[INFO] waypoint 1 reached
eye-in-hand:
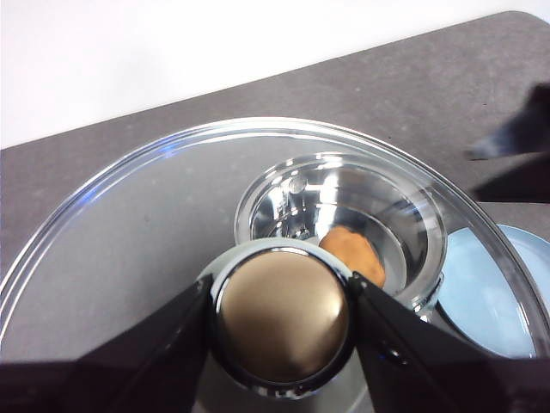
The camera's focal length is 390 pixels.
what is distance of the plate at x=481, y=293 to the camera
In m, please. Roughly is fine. 0.52 m
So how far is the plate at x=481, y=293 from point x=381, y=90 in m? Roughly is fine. 0.48 m
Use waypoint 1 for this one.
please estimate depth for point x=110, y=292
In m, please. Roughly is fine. 0.53 m
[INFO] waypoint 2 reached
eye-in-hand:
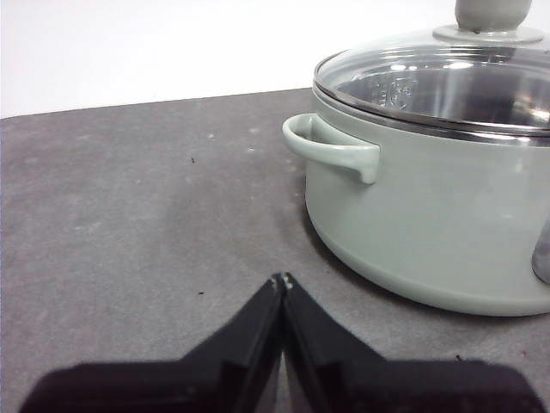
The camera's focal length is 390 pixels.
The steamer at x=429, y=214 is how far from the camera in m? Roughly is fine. 0.22 m
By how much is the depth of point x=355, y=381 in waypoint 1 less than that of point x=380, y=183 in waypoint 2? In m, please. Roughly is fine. 0.10 m
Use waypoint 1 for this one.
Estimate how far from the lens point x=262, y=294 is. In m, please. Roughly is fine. 0.11 m
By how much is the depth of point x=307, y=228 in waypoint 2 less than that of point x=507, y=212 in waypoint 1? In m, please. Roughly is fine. 0.25 m
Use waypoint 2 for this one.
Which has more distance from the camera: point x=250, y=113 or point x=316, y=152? Point x=250, y=113
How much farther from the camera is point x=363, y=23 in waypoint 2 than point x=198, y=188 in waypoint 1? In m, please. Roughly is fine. 0.20 m
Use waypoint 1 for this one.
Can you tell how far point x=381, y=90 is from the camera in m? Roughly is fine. 0.84 m
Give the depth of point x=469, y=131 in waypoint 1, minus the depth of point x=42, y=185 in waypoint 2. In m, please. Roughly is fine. 0.28 m
